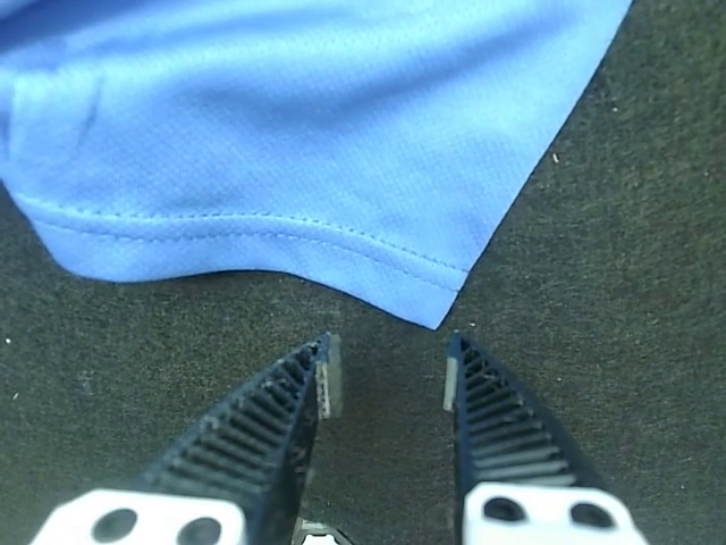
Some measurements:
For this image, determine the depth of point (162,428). The camera is 18.0 cm from point (162,428).
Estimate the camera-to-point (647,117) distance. The camera is 12.4 cm from point (647,117).
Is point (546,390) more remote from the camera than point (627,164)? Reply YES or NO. YES
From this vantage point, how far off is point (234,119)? Roughly 12.5 cm.
